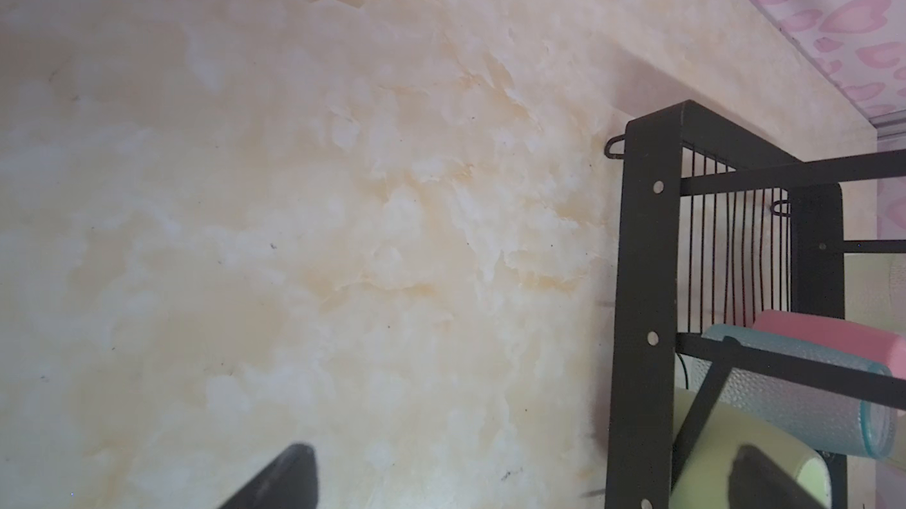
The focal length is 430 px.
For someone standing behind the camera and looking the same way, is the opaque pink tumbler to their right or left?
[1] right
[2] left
[1]

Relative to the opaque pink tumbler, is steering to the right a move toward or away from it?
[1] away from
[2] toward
[2]

